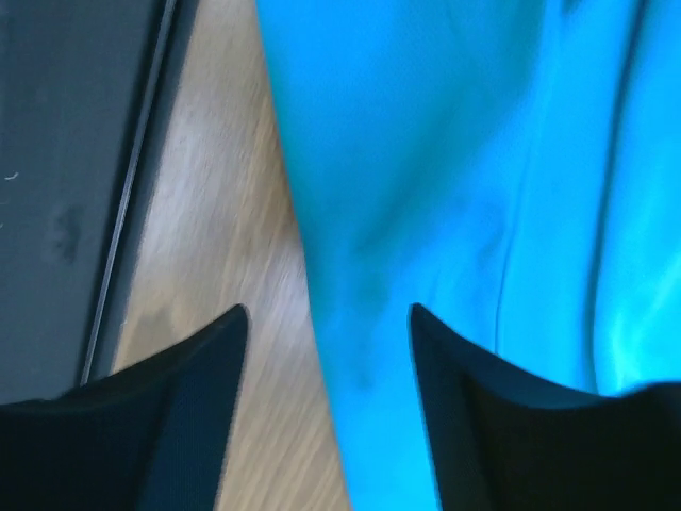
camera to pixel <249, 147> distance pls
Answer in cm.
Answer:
about 14.9 cm
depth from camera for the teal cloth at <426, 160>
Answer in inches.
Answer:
about 6.1 in
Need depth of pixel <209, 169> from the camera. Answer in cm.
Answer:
about 15.1 cm
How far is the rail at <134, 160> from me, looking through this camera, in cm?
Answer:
about 14.6 cm
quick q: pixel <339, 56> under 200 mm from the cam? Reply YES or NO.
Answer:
YES
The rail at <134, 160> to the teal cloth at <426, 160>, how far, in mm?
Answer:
about 105 mm
